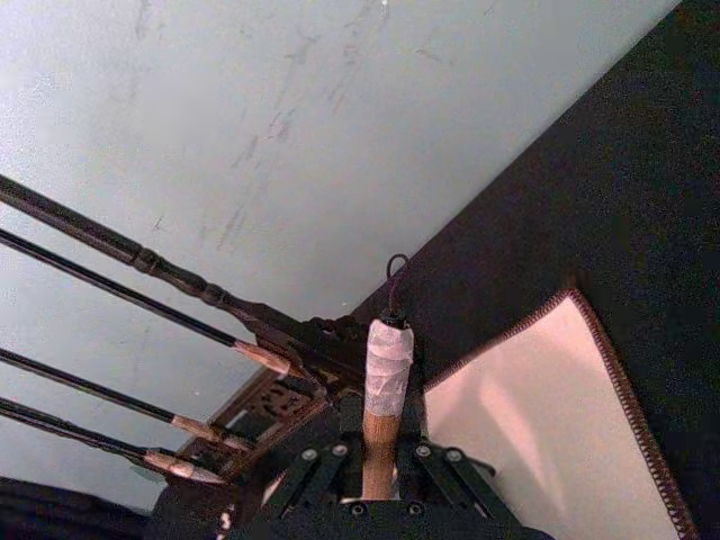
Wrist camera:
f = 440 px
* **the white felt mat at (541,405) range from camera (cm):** 22.9
